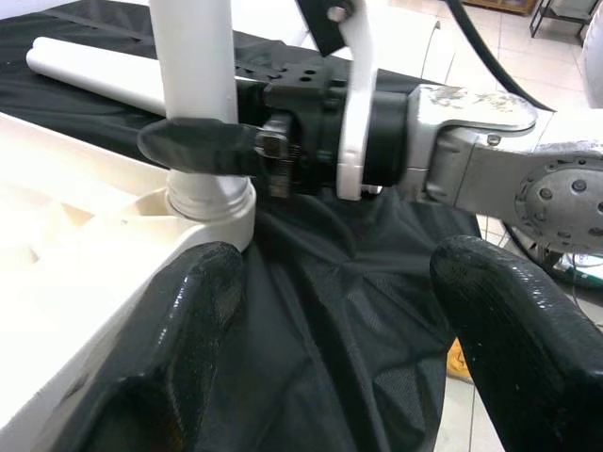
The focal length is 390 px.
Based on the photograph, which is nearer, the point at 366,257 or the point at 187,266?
the point at 187,266

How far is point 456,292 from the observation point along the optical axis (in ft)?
0.285

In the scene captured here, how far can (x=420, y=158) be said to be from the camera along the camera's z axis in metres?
0.173

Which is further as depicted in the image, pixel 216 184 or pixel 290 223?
pixel 290 223

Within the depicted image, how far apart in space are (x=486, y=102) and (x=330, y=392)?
14.7cm

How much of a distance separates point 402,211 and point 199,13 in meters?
0.178

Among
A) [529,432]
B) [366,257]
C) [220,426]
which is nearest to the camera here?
[529,432]

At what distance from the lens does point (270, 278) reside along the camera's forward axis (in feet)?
0.716

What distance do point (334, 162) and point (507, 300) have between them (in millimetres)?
115

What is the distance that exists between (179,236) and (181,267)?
11.3cm

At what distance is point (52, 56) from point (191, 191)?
0.882 ft

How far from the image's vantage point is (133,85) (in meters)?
0.326

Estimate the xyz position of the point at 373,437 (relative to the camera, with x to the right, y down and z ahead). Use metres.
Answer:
(0.028, 0.089, 0.163)

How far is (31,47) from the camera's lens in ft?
1.312

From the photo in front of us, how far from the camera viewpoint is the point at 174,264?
8.1 centimetres

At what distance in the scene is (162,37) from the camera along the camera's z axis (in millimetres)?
168

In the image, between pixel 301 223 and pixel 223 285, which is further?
pixel 301 223

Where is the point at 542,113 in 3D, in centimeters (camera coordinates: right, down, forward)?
(10.3, -4.9, 16.9)

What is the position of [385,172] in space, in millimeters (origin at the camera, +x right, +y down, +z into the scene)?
(36, -24, 178)

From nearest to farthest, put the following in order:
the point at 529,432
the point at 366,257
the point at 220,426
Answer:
the point at 529,432, the point at 220,426, the point at 366,257

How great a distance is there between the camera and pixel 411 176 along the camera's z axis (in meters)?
0.180

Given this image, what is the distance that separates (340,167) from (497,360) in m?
0.109

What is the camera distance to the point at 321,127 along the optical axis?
6.69 inches
